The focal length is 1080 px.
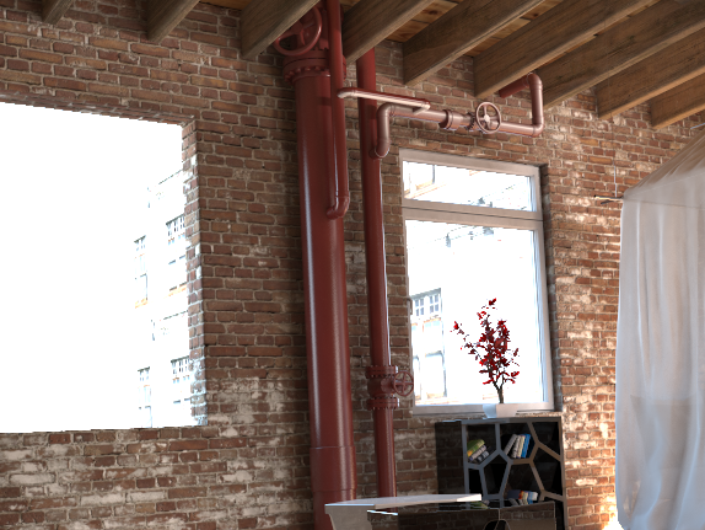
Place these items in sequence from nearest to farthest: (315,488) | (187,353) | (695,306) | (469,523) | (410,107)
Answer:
(469,523) → (695,306) → (315,488) → (410,107) → (187,353)

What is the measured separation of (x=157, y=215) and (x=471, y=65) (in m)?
29.9

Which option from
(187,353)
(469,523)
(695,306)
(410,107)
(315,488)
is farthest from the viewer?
(187,353)

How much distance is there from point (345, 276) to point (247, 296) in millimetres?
595

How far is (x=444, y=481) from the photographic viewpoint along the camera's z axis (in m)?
6.87

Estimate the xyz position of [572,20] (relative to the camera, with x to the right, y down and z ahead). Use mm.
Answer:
(1365, -1510, 6800)

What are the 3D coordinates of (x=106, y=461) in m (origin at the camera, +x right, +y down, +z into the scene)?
(-1.32, 1.06, 5.88)

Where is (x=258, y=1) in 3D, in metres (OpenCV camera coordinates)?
(-0.55, -1.53, 6.58)

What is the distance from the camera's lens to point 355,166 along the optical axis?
7.03 m

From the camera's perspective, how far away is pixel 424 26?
714 cm

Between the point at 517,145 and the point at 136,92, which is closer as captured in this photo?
the point at 136,92

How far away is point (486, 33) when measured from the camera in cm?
663

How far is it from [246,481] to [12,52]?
2.66 meters

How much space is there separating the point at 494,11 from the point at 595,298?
2414 mm

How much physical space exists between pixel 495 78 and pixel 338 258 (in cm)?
188

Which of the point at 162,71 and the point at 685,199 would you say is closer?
the point at 685,199

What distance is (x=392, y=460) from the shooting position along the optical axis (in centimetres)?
651

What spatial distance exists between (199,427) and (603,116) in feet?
13.0

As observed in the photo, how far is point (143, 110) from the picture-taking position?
6398 millimetres

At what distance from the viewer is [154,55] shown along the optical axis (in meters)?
6.45

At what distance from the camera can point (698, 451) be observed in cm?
567

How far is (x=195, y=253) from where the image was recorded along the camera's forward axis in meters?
6.45
